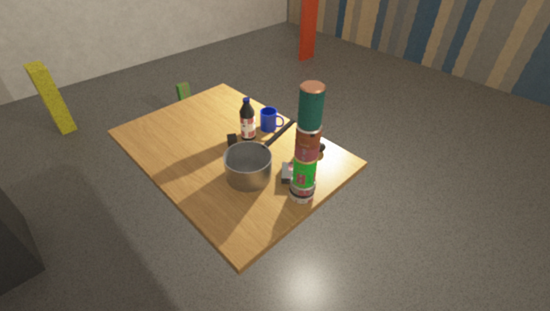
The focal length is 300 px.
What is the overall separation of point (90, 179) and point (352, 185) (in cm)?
199.7

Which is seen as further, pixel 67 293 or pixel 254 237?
pixel 67 293

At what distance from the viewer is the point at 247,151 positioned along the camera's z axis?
113.9cm

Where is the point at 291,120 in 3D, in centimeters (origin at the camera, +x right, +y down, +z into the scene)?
(6.3, -13.5, 116.7)

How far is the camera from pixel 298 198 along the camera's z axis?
3.249 feet

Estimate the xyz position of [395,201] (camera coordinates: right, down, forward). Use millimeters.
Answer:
(849, 325, 2180)

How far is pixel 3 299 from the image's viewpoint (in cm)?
161.5

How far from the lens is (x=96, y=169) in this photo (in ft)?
7.861

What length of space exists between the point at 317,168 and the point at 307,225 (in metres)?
0.964

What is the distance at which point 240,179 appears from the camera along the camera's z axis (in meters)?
1.005

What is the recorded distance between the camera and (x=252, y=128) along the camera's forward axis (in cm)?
123.5

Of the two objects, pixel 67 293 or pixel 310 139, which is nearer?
pixel 310 139

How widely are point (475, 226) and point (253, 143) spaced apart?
172.9 centimetres

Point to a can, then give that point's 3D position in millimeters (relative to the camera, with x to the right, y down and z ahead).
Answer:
[311, 105], at (91, -128, 774)

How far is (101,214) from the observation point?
2.057 meters

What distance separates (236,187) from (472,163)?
225.9cm

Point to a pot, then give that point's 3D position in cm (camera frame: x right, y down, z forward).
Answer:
(251, 162), at (-9.2, 2.6, 116.0)

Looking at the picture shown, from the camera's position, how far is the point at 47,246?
6.115 feet

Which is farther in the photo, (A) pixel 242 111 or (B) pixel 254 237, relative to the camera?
(A) pixel 242 111
